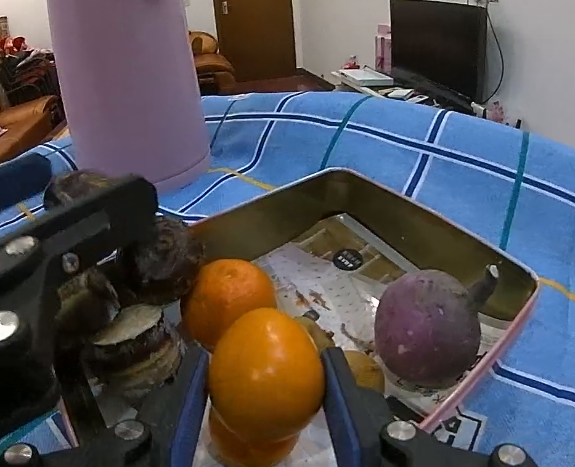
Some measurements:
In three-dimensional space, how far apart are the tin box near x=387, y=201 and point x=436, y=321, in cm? 10.2 cm.
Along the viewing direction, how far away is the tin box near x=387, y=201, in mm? 224 mm.
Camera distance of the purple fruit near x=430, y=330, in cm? 13.7 cm.
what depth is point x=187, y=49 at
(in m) 0.305 m.
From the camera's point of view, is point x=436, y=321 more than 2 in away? Yes.
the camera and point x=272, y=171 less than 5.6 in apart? No.
